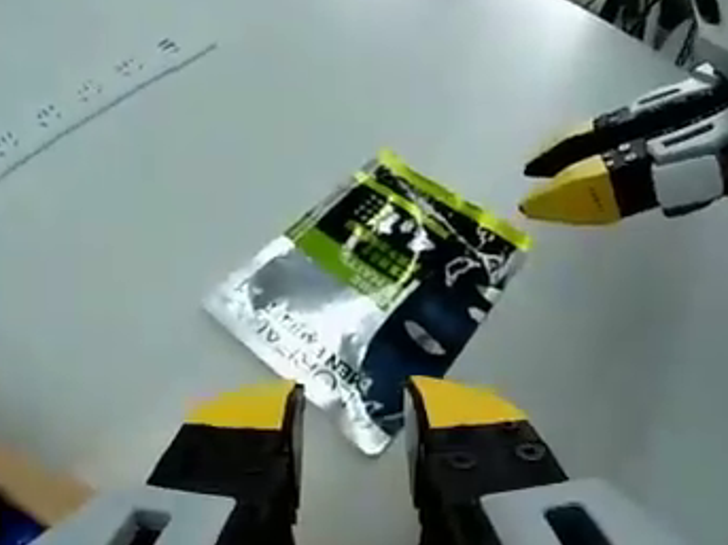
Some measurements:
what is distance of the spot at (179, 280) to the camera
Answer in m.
0.233
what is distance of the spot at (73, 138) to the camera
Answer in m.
0.269
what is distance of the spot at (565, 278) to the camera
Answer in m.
0.267
